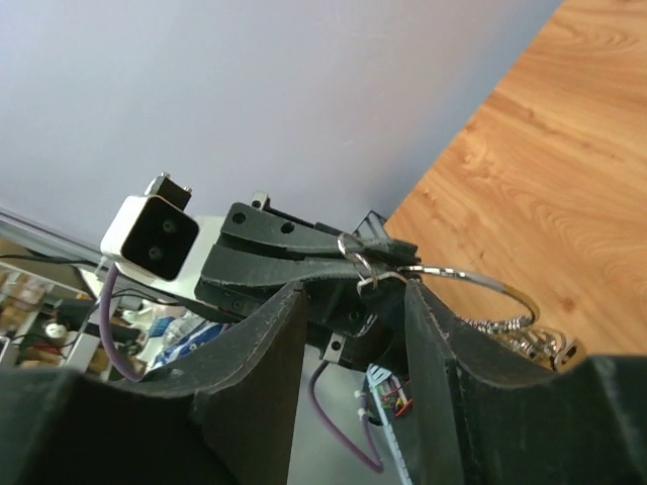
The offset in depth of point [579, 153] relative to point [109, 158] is -20.8 centimeters.
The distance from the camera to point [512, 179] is 51.2 centimeters.
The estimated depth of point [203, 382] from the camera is 7.0 centimeters.
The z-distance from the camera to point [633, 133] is 40.0 centimeters.
